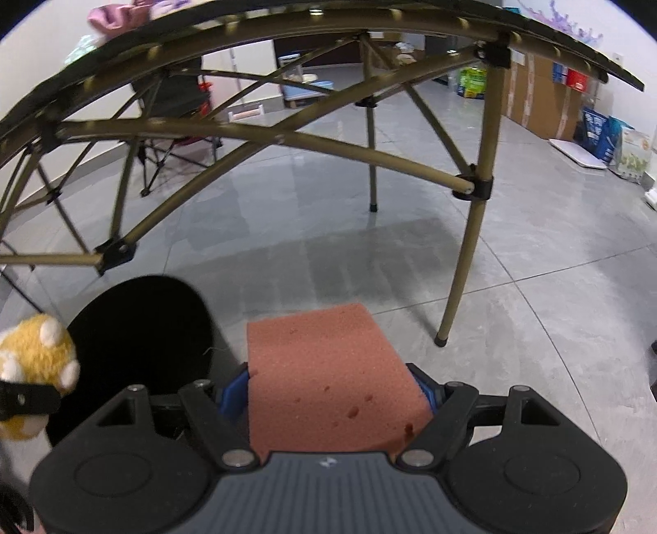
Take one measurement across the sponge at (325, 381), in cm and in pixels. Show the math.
Actual size ≈ 6.5 cm
Opposite edges: (248, 384), (413, 379)
Apparent size = √((413 − 248)² + (384 − 379)²) = 165 px
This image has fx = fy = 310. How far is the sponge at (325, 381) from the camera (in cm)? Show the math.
Depth = focal length × actual size / apparent size = 310 × 6.5 / 165 = 12.2 cm
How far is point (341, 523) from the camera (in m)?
0.04
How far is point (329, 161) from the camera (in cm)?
101.9
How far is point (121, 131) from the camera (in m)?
0.17
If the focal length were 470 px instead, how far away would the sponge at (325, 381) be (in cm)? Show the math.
Depth = focal length × actual size / apparent size = 470 × 6.5 / 165 = 18.5 cm
